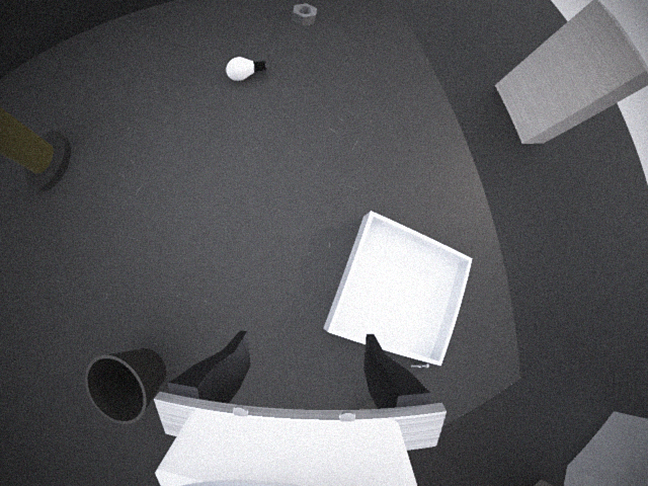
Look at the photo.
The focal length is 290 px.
Along the optical axis, the tray at pixel (399, 291) is offset behind the cup at pixel (123, 386) by 11 cm.
The depth of the nut at pixel (304, 18) is 37 cm.
The estimated distance from the nut at pixel (304, 18) to the tray at pixel (399, 291) is 44 cm.
Between the bulb at pixel (243, 68) and the cup at pixel (123, 386), the distance is 42 cm.
Measured point to point, pixel (486, 281) and pixel (259, 338) are 32 cm apart.
Between pixel (535, 269) and pixel (488, 288), the distance is 128 cm.
Looking through the camera, the bulb at pixel (243, 68) is about 33 cm away.
